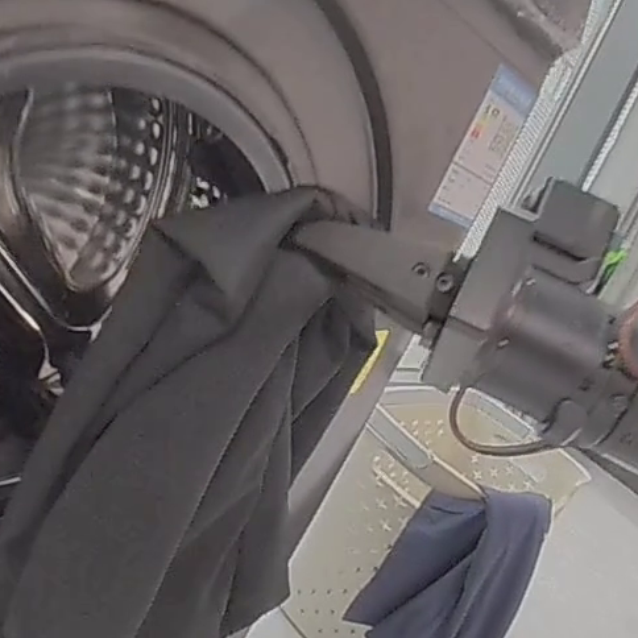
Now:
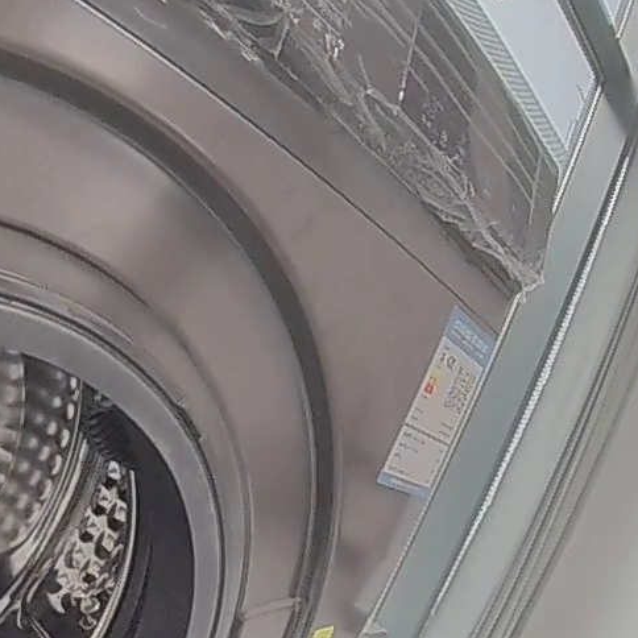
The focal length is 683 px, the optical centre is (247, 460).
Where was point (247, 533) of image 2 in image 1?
hidden
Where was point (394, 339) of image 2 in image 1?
[445, 91]
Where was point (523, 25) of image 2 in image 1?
out of view
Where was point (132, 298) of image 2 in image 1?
[238, 53]
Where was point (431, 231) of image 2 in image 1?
[480, 1]
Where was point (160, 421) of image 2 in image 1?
[255, 151]
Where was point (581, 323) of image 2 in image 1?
out of view
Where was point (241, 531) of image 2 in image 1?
hidden
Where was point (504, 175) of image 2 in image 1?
out of view
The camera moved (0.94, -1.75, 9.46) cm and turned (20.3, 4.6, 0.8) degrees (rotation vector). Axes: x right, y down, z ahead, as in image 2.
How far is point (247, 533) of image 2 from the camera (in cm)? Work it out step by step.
Same point in image 1: hidden, so can't triangulate
Depth: about 34.5 cm
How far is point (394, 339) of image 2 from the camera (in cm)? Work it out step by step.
Same point in image 1: (445, 91)
Lens distortion: too large to triangulate
Depth: about 34.3 cm
